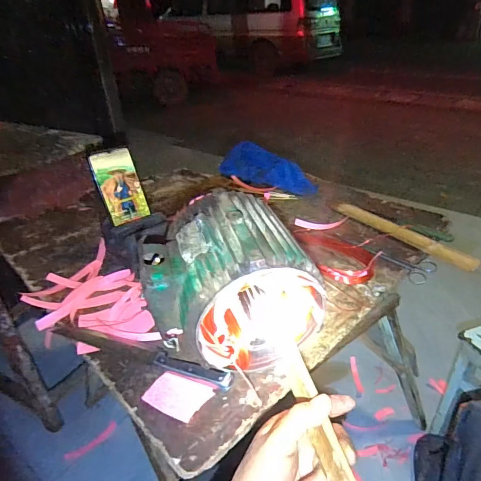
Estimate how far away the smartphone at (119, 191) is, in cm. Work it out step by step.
Opposite edges: (106, 149), (131, 221)
Actual size parallel to the image plane ≈ 14.0 cm
Size in the image = √((131 − 106)² + (221 − 149)²) = 76 px
Focal length ≈ 380 px
Depth = focal length × actual size ÷ size in the image = 380 × 14.0 ÷ 76 = 70.0 cm
